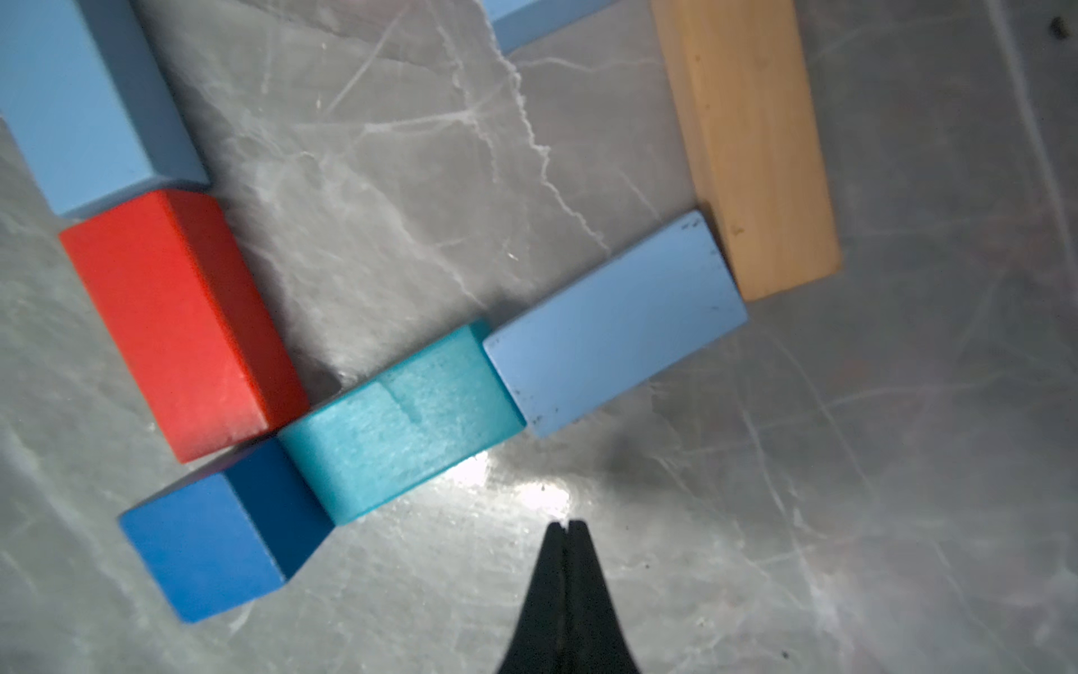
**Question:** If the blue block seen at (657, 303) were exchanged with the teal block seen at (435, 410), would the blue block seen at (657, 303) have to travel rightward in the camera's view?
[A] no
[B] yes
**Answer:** A

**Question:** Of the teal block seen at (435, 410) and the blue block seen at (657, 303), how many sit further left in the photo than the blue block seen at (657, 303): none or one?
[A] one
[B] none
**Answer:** A

